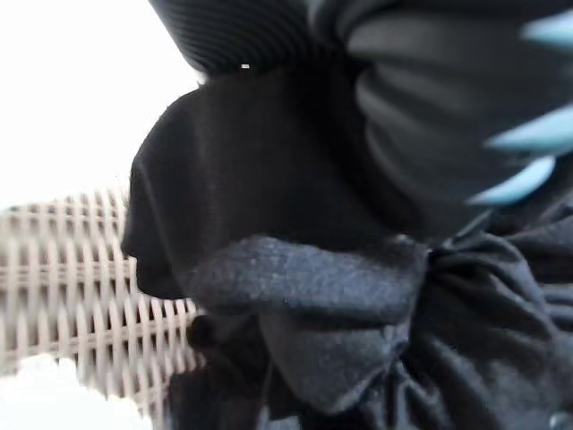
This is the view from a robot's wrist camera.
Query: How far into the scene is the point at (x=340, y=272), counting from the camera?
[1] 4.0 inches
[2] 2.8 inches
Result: [2]
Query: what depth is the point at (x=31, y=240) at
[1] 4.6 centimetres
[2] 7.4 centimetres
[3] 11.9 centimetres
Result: [3]
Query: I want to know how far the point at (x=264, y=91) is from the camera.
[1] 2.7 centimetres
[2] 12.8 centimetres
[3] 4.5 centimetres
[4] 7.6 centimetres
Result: [4]
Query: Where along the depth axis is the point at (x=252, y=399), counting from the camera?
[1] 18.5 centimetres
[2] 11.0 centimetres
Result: [2]
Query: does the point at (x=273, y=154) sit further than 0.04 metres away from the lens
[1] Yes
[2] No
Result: [1]
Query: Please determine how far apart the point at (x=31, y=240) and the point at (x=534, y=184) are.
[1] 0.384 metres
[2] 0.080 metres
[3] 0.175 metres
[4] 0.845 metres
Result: [3]
